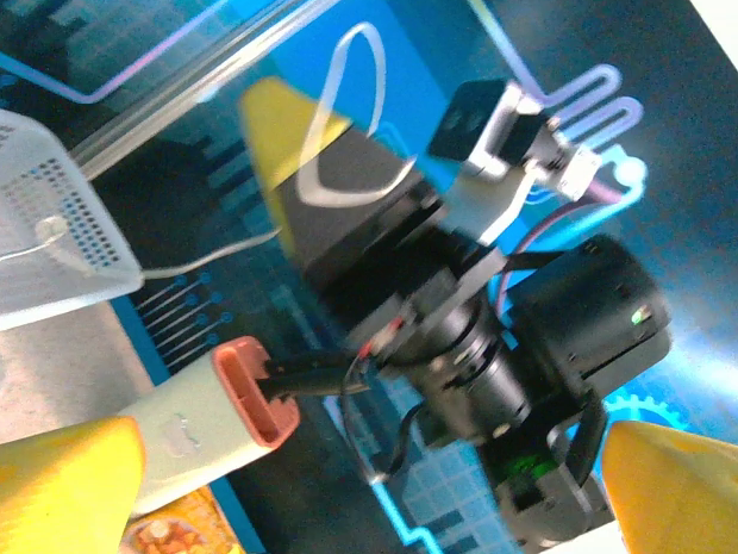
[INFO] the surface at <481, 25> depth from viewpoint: 66 cm
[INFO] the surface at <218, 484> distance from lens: 73 cm
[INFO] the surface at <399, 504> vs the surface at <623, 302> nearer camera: the surface at <623, 302>
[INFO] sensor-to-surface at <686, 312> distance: 63 cm
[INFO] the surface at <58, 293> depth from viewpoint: 60 cm
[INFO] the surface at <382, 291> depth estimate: 17 cm
